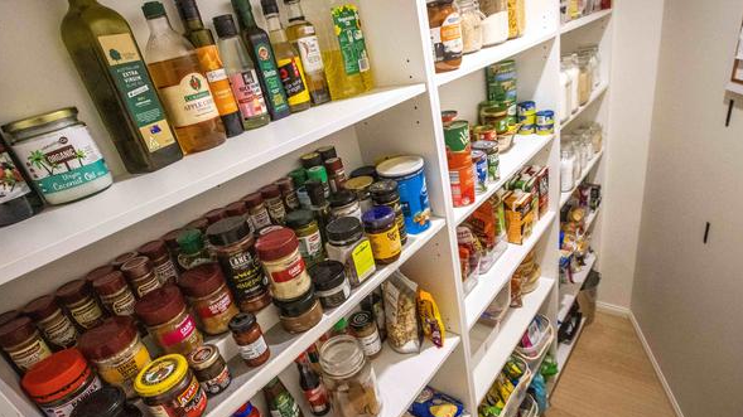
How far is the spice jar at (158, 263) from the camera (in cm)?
66.3
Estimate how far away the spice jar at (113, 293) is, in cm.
59.4
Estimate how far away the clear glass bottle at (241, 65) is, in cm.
69.6
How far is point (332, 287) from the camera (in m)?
0.72
